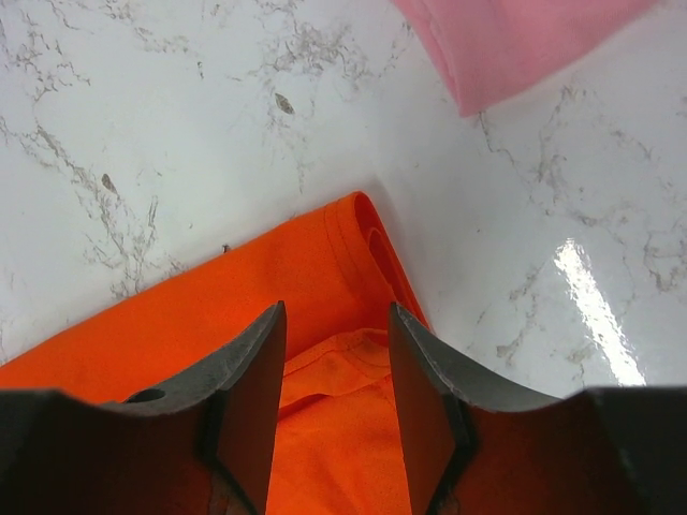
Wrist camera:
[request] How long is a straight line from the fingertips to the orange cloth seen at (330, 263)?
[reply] 3.5 centimeters
